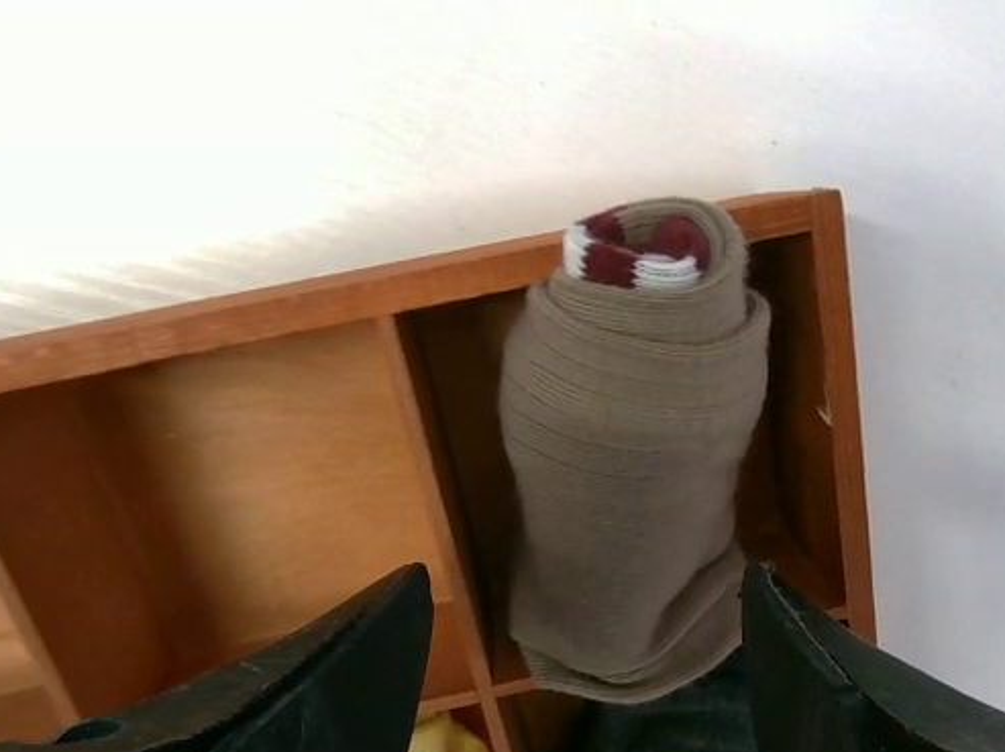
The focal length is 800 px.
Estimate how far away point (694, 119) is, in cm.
18.8
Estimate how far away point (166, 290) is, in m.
0.186
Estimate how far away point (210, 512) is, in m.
0.201
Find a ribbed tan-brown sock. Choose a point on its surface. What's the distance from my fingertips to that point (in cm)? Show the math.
Where the fingertips would meet: pixel (583, 584), depth: about 14.9 cm
Ribbed tan-brown sock: pixel (632, 386), depth: about 14.4 cm
Ahead = object depth - fingertip depth = 14.4 - 14.9 = -0.5 cm
Right of the fingertips: about 0.9 cm
Down from the fingertips: about -3.6 cm
Total distance = sqrt(ahead^2 + right^2 + down^2) = sqrt((-0.5)^2 + 0.9^2 + (-3.6)^2) = 3.7 cm
